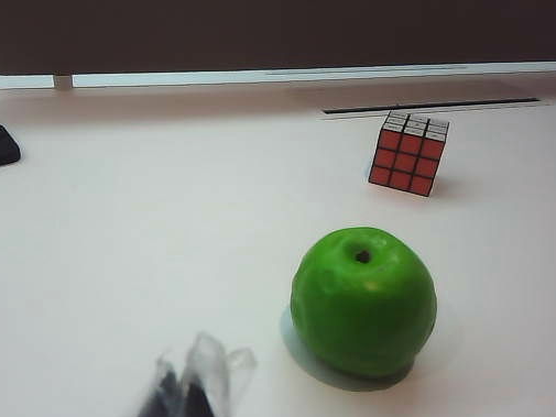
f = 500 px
| required lateral move for the green fruit at (364, 298) | right |
| the cube at (411, 139) offset left or right | 172 millimeters right |
